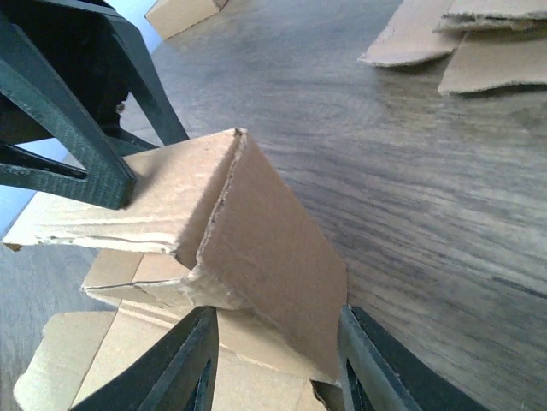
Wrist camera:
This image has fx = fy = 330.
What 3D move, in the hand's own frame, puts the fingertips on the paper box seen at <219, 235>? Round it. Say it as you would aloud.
two centimetres to the left, then three centimetres up, then one centimetre forward

